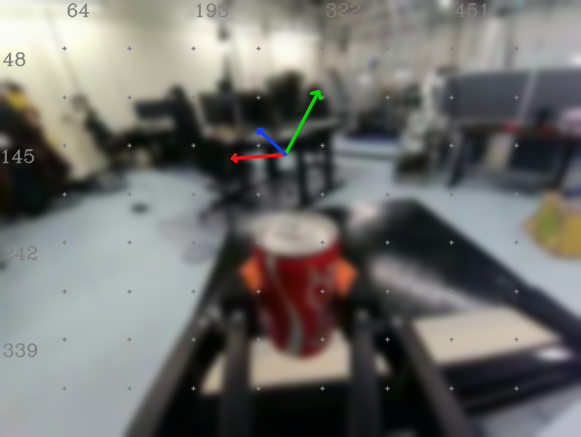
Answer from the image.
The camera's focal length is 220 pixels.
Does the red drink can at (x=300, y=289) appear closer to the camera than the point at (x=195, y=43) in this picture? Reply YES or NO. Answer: YES.
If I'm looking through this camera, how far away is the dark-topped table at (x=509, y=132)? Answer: 2.05 meters.
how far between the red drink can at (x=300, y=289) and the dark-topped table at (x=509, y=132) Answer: 2.95 meters.
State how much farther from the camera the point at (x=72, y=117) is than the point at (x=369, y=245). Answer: 3.77 meters.
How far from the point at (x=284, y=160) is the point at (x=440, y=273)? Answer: 4.22 meters.
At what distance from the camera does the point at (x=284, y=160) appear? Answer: 4.27 meters.
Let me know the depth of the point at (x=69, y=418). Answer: 0.85 meters.
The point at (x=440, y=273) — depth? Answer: 0.33 meters.
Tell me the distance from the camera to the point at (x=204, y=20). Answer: 4.79 meters.
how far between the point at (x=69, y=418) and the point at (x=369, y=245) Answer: 1.40 meters.
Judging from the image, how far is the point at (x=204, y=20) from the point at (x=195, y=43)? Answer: 0.54 meters.
